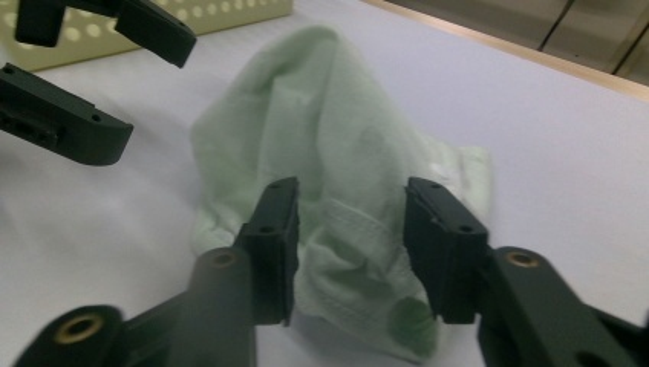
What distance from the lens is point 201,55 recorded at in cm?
29.8

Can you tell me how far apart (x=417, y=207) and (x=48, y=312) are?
0.15m

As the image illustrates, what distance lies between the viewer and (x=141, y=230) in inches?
6.27

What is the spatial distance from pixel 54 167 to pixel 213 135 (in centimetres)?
12.4

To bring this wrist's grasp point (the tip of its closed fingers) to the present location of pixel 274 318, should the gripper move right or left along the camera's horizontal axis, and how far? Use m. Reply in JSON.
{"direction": "left", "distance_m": 0.020}

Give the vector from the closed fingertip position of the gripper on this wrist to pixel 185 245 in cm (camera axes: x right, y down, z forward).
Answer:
(-7.3, 2.2, 4.2)

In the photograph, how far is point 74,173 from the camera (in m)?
0.18

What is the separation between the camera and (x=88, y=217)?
16.3cm

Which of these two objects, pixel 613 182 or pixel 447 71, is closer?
pixel 613 182

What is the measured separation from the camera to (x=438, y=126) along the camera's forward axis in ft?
0.77

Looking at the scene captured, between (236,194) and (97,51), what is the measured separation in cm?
22.8

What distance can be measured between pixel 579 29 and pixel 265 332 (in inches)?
56.91

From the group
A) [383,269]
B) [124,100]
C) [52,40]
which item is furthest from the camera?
[124,100]

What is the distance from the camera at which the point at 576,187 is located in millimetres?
196

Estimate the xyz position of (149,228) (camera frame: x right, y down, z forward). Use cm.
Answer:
(-8.4, 2.2, 16.0)

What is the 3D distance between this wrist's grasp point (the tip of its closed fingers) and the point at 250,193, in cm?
5.1

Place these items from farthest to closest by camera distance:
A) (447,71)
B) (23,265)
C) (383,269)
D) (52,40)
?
(447,71), (52,40), (23,265), (383,269)

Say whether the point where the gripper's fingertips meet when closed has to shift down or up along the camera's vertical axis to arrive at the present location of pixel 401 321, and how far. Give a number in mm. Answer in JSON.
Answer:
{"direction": "down", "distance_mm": 35}

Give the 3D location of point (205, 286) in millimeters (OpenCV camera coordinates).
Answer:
(-21, 19, 60)

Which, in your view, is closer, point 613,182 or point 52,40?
point 52,40

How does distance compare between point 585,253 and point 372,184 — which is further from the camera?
point 585,253

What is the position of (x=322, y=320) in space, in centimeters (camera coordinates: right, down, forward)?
(-0.1, 5.4, 13.1)

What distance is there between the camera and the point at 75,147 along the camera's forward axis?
130 mm

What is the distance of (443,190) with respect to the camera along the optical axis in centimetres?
8.9

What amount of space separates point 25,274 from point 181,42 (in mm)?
137

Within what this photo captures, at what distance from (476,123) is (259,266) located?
22.0 cm

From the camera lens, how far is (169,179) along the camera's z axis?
184 millimetres
